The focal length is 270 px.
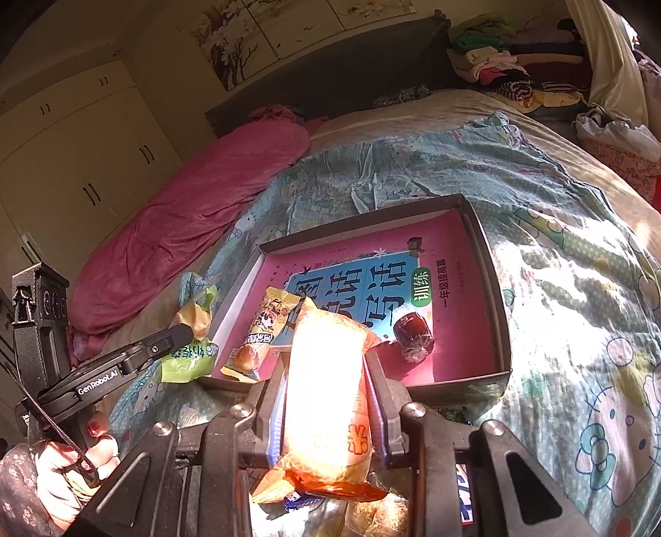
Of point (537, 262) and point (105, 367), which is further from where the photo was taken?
point (537, 262)

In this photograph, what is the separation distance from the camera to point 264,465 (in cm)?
6.1

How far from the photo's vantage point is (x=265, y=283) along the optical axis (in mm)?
367

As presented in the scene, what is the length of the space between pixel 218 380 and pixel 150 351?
0.261ft

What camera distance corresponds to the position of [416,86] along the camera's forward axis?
4.481ft

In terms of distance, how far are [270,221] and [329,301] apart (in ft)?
1.108

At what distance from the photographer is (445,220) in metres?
0.292

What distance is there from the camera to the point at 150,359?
0.529 feet

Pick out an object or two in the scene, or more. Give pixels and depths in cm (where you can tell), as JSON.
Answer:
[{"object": "yellow snack packet", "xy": [258, 338], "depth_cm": 25.1}, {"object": "blue cartoon bedsheet", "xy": [593, 291]}, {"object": "orange snack packet", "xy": [328, 395], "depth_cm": 9.8}, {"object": "dark wrapped candy", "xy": [413, 334], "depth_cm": 17.7}, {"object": "box", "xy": [491, 291], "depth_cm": 18.8}]

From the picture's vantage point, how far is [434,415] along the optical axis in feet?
0.235

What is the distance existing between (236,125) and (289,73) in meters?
0.667

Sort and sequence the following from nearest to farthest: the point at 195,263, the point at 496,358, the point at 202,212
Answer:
1. the point at 496,358
2. the point at 195,263
3. the point at 202,212

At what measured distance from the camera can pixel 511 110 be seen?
0.619m

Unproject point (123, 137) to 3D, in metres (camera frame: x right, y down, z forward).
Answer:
(-2.064, -1.383, 1.847)

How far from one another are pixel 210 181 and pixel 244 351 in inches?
26.73

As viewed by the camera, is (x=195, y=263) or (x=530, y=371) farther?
(x=195, y=263)

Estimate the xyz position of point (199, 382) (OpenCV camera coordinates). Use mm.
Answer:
(-144, 122, 247)

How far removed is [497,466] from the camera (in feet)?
0.150
